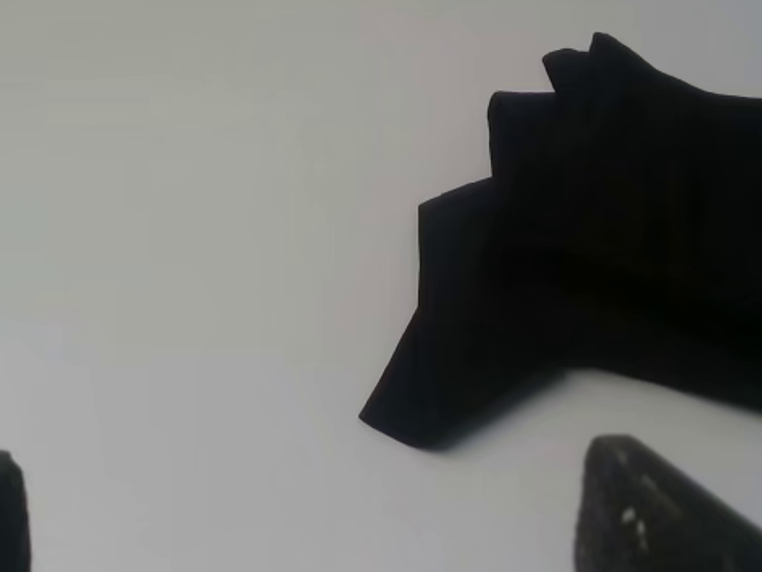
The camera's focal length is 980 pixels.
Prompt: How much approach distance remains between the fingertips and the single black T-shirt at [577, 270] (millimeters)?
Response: 313 millimeters

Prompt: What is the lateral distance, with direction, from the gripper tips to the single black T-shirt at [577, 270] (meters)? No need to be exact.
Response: right by 0.14 meters

